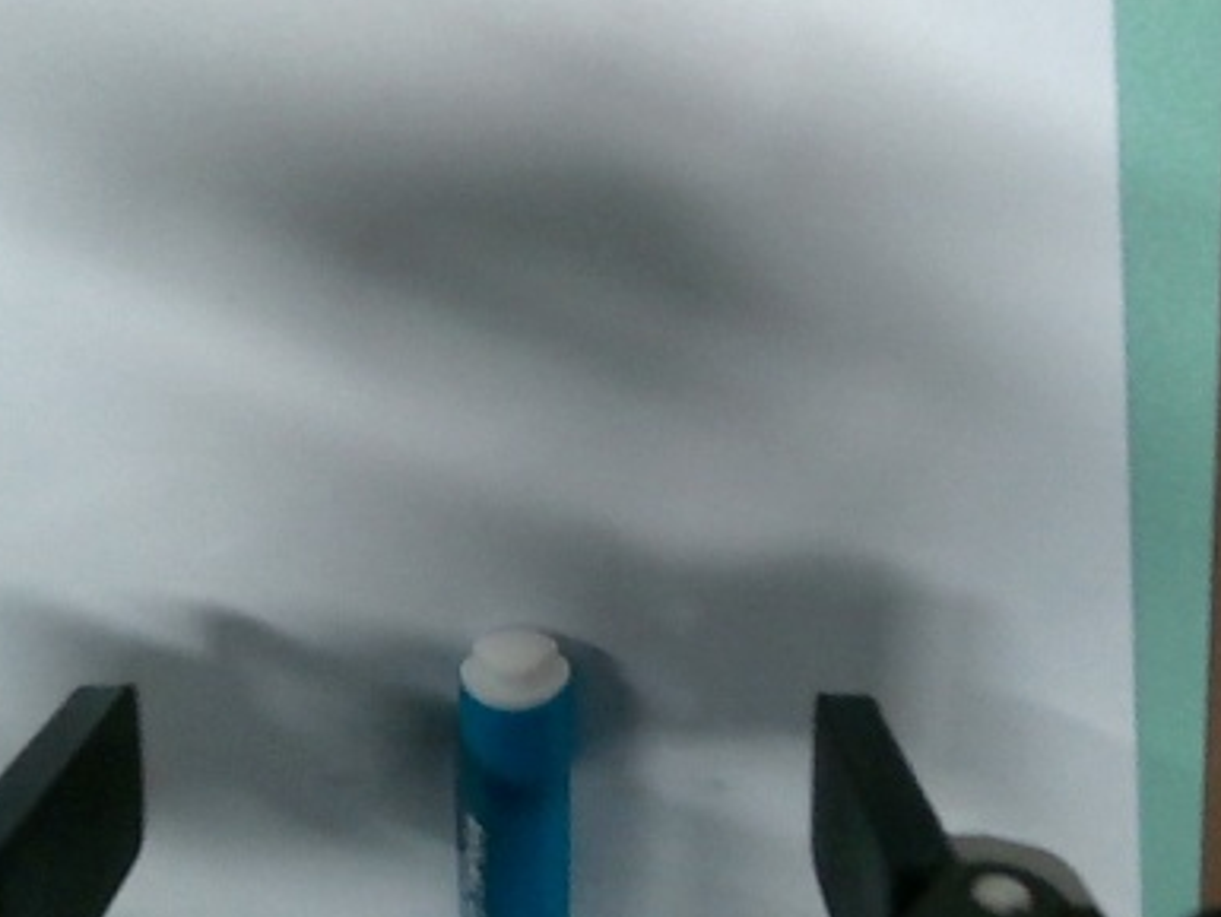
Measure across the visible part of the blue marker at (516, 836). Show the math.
Real size ≈ 1.6 cm
Endpoints: (458, 836), (569, 836)
Size in the image = 569 − 458 = 111 px
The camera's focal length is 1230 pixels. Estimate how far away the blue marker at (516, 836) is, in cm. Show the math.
Distance = focal length × real size ÷ size in the image = 1230 × 1.6 ÷ 111 = 17.7 cm
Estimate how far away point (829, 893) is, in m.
0.140
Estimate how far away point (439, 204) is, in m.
0.165
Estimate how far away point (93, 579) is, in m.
0.177
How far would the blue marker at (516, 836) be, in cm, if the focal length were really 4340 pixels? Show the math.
Distance = focal length × real size ÷ size in the image = 4340 × 1.6 ÷ 111 = 62.6 cm
